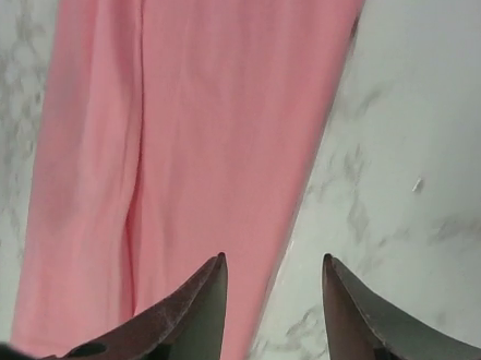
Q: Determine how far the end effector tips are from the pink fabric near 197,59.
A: Around 0.181 metres, I'd say.
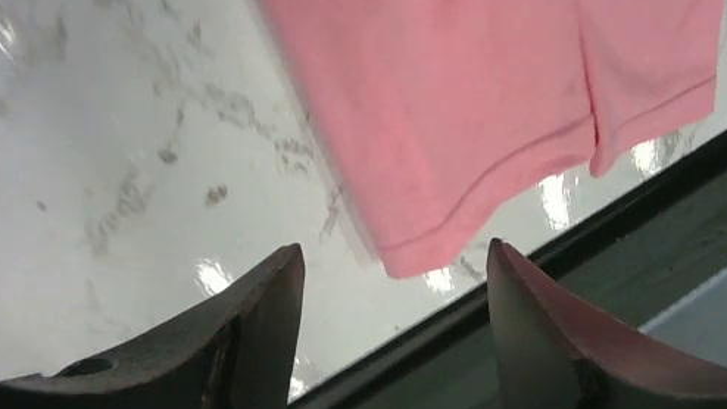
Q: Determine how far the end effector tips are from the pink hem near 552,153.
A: Around 0.175 metres, I'd say.
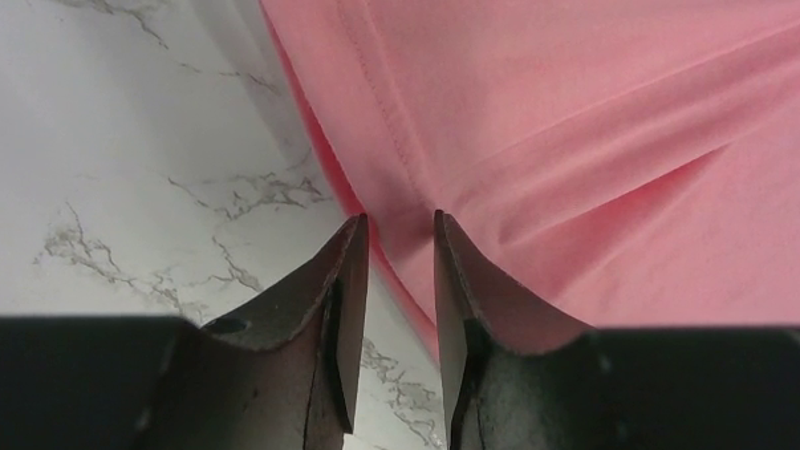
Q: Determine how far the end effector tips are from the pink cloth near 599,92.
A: Around 0.075 metres, I'd say.
